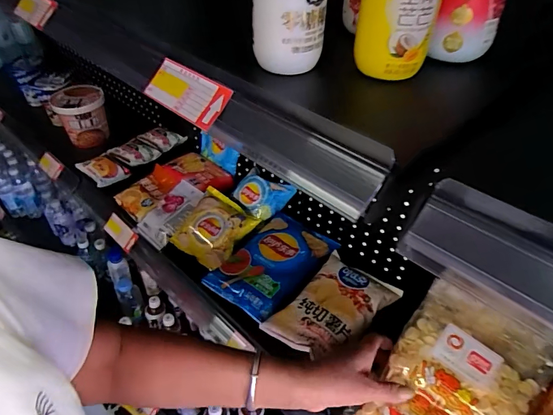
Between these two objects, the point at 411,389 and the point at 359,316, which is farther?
the point at 359,316

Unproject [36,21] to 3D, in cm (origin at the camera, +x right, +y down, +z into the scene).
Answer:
(-29.3, -22.8, 48.2)

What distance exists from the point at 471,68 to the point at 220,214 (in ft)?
1.464

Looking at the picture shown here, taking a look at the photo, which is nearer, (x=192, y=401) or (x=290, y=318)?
(x=192, y=401)

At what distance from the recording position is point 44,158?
912mm

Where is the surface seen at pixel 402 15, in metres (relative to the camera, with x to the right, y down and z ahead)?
(0.091, -0.139, 0.286)

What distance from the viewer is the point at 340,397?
16.61 inches

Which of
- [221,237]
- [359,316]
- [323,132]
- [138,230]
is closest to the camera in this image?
[323,132]

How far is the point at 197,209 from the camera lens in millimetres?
711

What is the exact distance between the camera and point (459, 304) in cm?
51.7

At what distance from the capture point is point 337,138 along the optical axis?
0.835ft

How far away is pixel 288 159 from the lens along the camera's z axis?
0.921 feet

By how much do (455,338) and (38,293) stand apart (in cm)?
44.0

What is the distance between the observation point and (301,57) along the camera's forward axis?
322mm

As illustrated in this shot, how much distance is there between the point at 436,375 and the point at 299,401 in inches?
6.39

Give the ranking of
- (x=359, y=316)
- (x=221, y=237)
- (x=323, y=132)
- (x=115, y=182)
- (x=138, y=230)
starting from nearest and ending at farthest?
(x=323, y=132) < (x=359, y=316) < (x=221, y=237) < (x=138, y=230) < (x=115, y=182)

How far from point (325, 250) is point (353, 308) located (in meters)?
0.126

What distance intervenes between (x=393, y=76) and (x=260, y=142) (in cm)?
12.4

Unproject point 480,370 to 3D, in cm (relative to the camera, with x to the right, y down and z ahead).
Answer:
(23.0, 18.4, 44.6)

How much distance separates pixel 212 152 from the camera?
2.720 ft

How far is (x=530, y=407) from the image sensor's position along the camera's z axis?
43.6 centimetres

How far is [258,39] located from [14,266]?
269 mm

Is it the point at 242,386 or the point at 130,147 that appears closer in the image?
the point at 242,386
